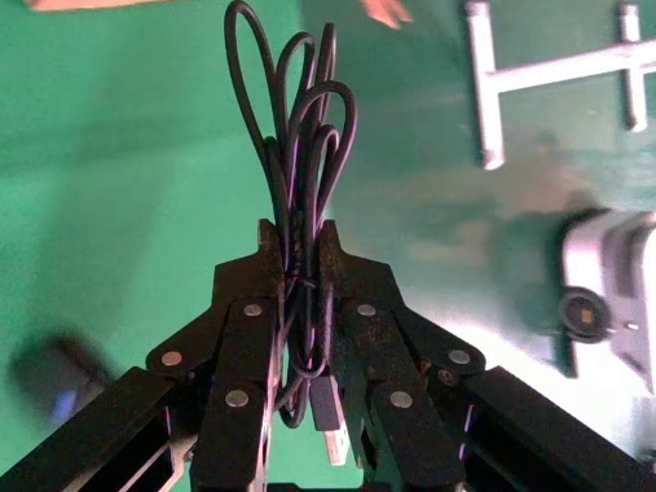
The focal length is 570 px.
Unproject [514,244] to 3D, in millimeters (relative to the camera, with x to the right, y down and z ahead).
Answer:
(178, -2, 573)

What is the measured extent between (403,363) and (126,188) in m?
0.262

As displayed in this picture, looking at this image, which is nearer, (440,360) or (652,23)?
(440,360)

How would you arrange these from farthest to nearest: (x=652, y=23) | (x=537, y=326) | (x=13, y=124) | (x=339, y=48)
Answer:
(x=652, y=23) > (x=537, y=326) > (x=339, y=48) > (x=13, y=124)

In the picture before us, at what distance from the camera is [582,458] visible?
0.276 ft

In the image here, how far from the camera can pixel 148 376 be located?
0.309 feet

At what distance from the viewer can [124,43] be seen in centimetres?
31.2

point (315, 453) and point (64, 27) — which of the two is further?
point (315, 453)

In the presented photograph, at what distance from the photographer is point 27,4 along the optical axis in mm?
278

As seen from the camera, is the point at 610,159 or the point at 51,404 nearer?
the point at 51,404

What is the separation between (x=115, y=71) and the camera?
0.310 metres

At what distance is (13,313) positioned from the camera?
0.285 metres

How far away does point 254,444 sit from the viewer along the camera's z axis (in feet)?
0.262

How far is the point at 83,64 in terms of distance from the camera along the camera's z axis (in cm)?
29.8

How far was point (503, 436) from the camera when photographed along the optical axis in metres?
0.093

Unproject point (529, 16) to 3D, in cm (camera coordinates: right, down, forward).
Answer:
(19.4, -22.4, 56.6)

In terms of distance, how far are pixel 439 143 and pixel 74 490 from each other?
1.491 feet

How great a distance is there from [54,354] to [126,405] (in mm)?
248

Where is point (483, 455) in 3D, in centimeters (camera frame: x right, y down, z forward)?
(2.5, 3.4, 9.7)

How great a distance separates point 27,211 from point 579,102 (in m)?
0.569

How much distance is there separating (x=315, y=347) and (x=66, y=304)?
0.213 m

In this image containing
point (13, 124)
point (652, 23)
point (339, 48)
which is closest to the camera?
point (13, 124)

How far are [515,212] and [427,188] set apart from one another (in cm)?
13.0
